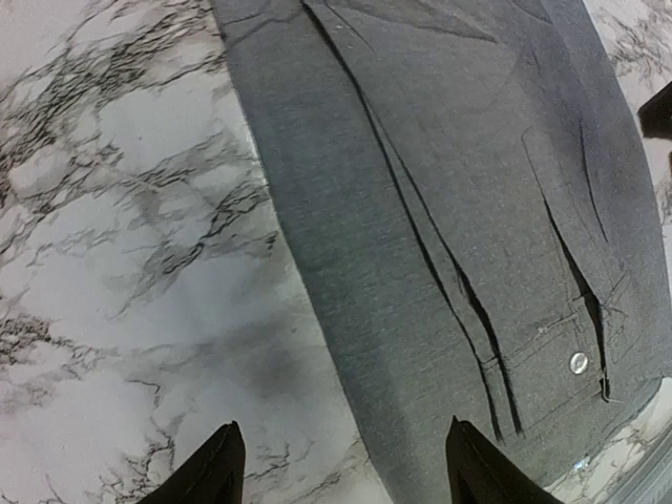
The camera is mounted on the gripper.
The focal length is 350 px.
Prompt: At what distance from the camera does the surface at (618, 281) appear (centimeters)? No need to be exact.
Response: About 18 cm from the camera.

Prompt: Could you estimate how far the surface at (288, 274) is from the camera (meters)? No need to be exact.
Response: Maybe 0.15 m.

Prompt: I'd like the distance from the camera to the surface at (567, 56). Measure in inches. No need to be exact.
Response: 7 in, roughly.

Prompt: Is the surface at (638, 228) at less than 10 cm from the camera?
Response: nope

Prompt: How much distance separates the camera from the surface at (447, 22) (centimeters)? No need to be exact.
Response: Estimated at 15 cm.

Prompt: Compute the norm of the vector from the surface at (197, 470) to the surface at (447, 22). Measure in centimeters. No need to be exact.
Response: I get 21 cm.

